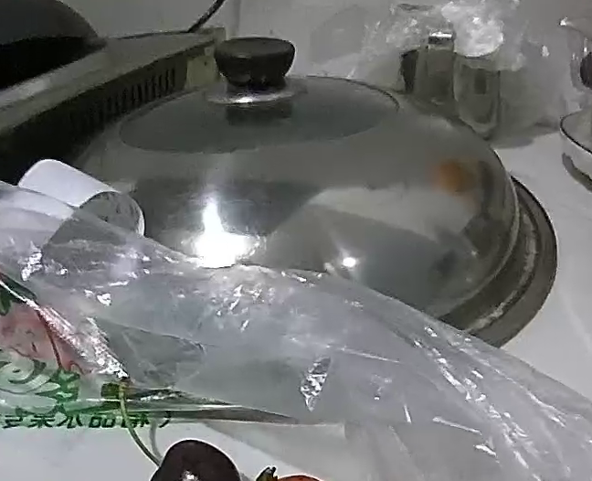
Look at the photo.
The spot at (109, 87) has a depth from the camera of 15.1 inches.
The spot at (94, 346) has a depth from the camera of 7.4 inches.
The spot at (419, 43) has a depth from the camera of 15.1 inches.
